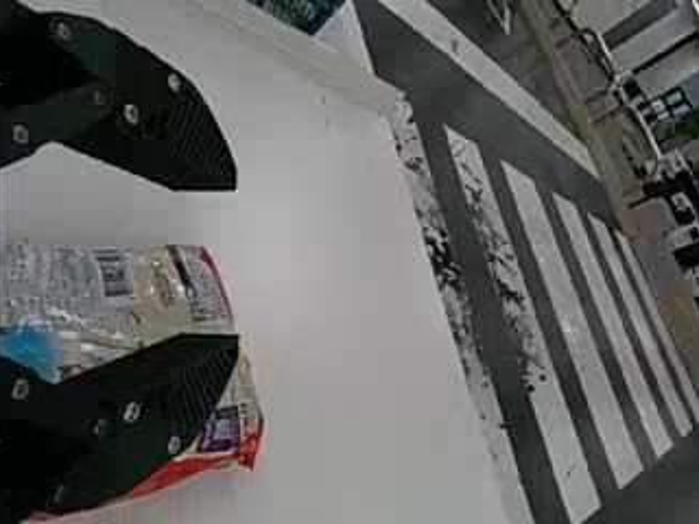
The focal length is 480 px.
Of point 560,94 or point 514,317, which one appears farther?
point 560,94

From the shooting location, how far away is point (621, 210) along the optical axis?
5673mm

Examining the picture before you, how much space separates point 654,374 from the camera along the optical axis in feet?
13.21

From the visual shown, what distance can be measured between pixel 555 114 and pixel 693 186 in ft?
13.61

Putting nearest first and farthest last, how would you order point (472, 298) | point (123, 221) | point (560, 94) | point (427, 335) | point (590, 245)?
point (123, 221) → point (427, 335) → point (472, 298) → point (590, 245) → point (560, 94)

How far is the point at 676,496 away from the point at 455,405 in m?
3.72

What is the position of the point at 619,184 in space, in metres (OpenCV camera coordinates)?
(3.541, -1.021, 5.905)

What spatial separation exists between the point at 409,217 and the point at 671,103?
15313 mm

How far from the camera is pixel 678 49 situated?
40.551 ft

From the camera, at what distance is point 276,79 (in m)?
0.56

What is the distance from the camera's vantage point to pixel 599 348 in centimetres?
326.6

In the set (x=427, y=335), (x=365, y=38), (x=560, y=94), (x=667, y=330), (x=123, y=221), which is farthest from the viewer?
(x=560, y=94)

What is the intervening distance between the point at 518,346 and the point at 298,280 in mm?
2172

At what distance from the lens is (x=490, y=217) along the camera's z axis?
9.169 feet

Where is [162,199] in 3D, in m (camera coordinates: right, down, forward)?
(-0.149, -0.050, 0.396)

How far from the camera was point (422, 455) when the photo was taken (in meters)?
0.47

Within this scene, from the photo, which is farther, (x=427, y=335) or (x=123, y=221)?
(x=427, y=335)

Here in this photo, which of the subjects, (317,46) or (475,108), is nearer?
(317,46)

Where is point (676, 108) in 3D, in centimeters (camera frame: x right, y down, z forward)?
(900.3, -426.4, 1220.6)

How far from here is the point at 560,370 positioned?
262.8cm

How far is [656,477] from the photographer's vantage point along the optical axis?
3.02 metres

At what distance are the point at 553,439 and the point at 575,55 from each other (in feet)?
24.42

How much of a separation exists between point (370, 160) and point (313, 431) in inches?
14.50
